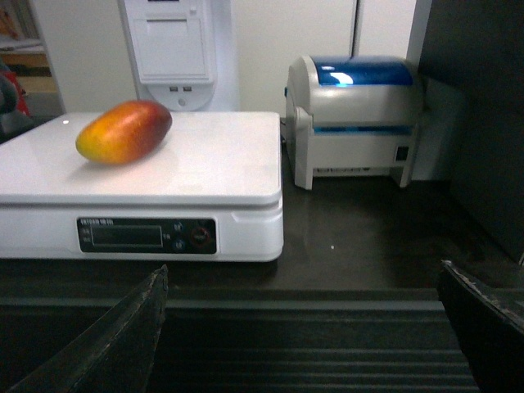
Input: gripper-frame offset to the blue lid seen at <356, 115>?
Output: Right by 10.4 cm, down by 4.8 cm and forward by 36.6 cm
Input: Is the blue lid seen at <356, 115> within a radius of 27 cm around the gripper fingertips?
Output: No
